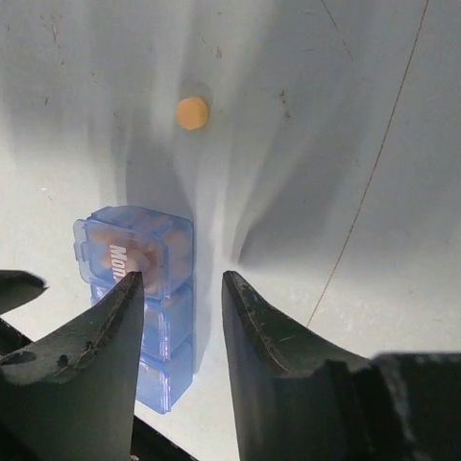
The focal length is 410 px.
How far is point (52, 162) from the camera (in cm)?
19.2
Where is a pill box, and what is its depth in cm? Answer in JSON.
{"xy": [132, 239], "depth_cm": 14.9}
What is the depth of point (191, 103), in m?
0.135
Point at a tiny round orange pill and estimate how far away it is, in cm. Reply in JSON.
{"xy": [191, 109], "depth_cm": 13.6}
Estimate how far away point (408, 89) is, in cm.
10.4
